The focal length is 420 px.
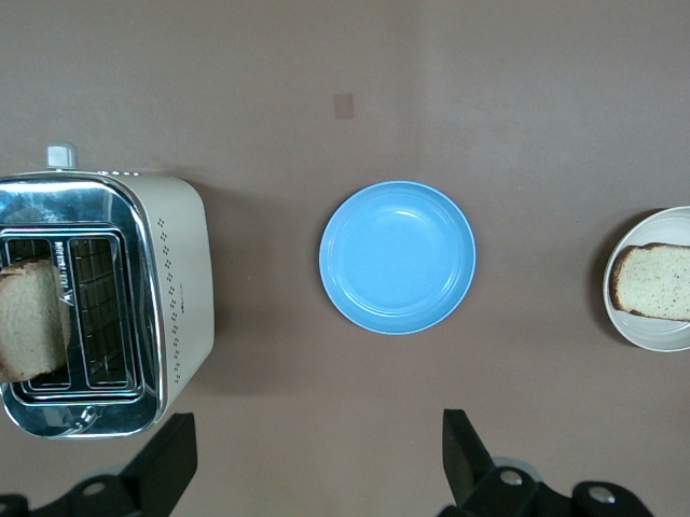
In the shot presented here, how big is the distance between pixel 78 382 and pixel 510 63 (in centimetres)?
58.8

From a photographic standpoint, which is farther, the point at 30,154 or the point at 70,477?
the point at 70,477

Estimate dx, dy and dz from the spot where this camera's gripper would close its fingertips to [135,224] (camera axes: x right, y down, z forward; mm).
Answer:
(-172, -95, 192)

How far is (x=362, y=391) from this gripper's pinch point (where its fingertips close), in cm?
44.0

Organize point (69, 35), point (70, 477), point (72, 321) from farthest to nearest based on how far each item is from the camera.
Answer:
point (70, 477), point (69, 35), point (72, 321)

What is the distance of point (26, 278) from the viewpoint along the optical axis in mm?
352

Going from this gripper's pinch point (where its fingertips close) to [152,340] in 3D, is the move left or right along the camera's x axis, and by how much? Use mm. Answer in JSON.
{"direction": "left", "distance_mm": 169}

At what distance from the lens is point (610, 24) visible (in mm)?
505

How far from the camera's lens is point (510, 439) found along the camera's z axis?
1.999ft

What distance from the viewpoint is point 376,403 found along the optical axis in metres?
0.591

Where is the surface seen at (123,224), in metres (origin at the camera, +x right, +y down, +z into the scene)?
(-0.192, -0.033, 0.355)

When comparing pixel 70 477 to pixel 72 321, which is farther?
pixel 70 477

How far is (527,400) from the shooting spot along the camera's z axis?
0.598 m

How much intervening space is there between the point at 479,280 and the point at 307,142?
0.947 feet

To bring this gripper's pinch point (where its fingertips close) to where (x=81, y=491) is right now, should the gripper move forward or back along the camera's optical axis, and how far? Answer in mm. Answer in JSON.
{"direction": "back", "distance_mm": 63}

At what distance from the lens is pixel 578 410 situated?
603mm

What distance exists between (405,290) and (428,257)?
52mm

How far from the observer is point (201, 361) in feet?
1.650

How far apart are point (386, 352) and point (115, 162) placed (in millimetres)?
429

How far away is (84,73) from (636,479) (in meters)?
0.947

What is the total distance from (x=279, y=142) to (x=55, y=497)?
607 mm

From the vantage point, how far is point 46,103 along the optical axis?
1.652 ft

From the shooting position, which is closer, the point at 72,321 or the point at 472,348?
the point at 72,321

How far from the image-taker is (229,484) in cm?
61.1

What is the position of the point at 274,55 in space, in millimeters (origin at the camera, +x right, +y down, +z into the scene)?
(-89, -251, 501)

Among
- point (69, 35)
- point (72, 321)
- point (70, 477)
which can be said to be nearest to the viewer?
point (72, 321)

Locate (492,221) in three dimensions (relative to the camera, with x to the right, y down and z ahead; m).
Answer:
(0.189, -0.055, 0.547)
